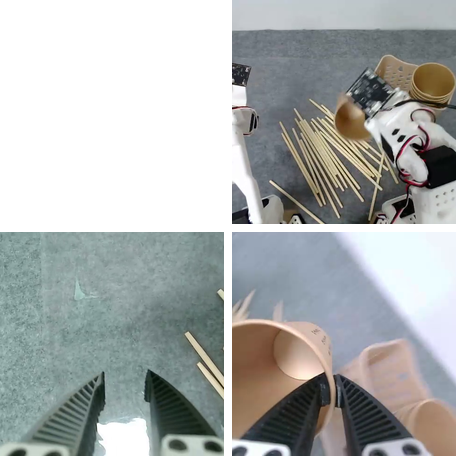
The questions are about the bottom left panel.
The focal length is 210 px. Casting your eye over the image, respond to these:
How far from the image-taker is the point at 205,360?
195mm

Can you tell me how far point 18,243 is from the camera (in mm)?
256

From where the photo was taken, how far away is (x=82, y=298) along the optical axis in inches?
9.11

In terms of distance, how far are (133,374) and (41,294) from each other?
13.8 centimetres

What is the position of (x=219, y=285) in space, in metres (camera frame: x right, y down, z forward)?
(0.102, -0.056, 0.197)

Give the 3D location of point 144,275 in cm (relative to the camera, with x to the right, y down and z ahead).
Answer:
(3.3, -7.0, 21.5)

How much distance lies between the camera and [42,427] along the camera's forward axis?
8.4 centimetres

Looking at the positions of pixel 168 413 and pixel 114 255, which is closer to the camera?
pixel 168 413

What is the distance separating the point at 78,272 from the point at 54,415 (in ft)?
0.59

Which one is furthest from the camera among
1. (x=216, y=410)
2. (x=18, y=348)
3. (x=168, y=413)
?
(x=18, y=348)

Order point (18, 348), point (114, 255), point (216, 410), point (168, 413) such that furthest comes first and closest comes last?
point (18, 348)
point (114, 255)
point (216, 410)
point (168, 413)

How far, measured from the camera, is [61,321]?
9.31 inches

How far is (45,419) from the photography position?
88 millimetres

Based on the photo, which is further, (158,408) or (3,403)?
(3,403)

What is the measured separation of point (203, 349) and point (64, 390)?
0.492 feet

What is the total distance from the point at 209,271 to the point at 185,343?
0.07m

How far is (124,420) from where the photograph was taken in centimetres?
21.5

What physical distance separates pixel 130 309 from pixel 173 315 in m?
0.04

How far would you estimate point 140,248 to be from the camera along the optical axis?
0.22m

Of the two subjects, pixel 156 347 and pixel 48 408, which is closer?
pixel 156 347

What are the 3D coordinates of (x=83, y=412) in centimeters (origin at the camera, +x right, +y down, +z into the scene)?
(-1.2, 3.0, 9.3)

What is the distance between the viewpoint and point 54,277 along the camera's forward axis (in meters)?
0.24
